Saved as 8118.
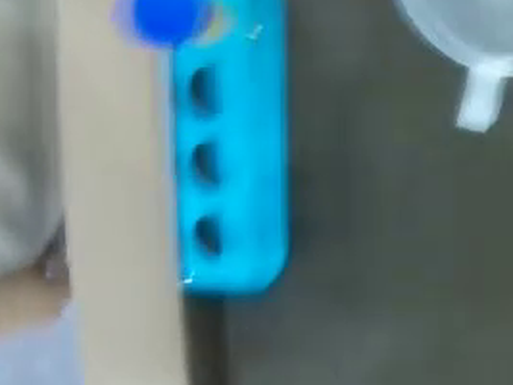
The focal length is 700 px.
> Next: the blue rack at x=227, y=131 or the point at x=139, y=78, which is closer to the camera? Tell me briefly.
Should be the blue rack at x=227, y=131.
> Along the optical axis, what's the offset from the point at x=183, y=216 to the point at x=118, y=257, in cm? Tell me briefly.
8.8 centimeters.
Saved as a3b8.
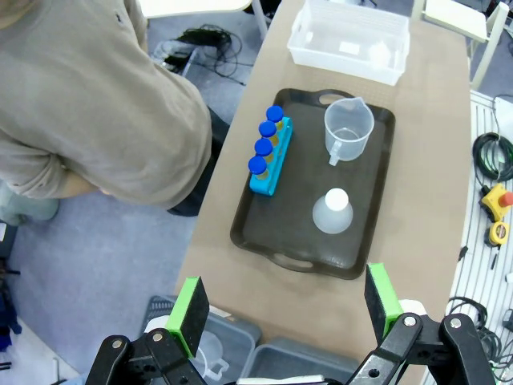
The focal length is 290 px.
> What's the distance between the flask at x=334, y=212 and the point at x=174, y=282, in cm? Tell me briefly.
Close to 135.6 centimeters.
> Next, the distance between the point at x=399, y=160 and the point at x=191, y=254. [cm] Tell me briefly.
I get 52.0 centimeters.
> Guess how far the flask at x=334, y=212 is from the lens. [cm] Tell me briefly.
Estimated at 47.7 centimeters.
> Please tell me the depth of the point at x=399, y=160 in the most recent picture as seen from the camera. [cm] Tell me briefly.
Roughly 60.3 centimeters from the viewpoint.
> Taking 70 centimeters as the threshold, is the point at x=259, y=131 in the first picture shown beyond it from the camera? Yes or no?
No.
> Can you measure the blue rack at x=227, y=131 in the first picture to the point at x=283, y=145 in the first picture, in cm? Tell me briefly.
Just about 5.3 centimeters.
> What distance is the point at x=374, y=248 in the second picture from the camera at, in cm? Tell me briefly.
Roughly 57.3 centimeters from the viewpoint.
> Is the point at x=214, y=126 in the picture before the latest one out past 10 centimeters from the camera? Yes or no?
Yes.
